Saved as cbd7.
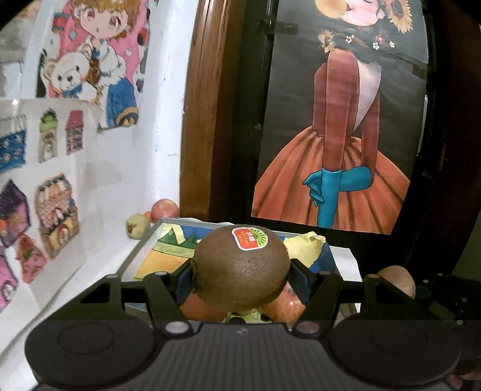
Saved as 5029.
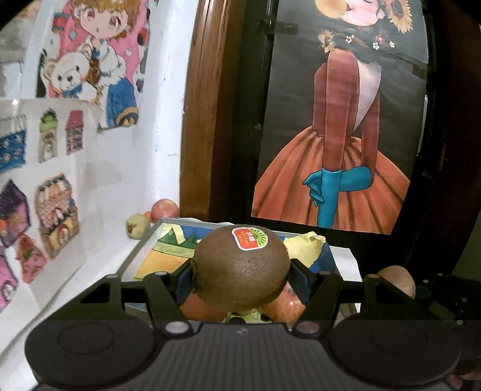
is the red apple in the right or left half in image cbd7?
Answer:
Left
